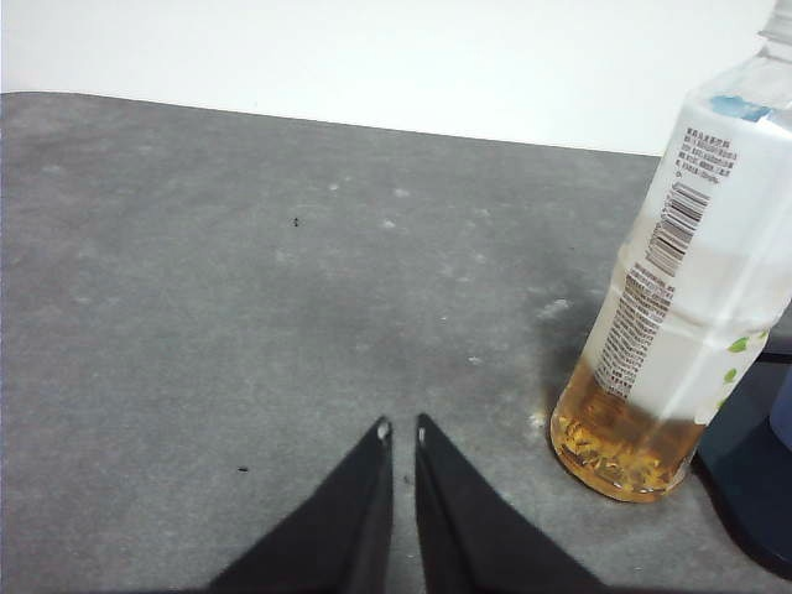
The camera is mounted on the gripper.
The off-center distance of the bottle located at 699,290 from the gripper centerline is 4.1in to the right.
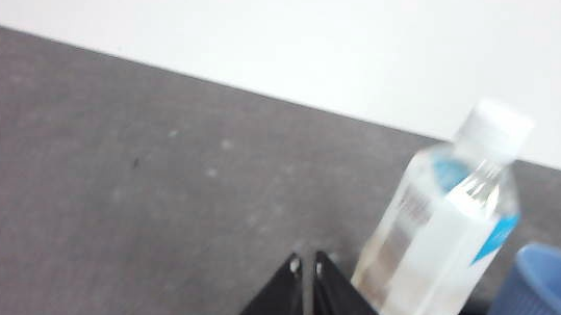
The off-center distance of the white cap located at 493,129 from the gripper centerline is 3.5in to the right.
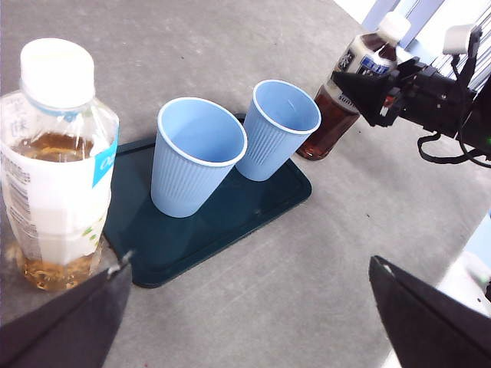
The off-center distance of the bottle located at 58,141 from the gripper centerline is 3.9in to the left.
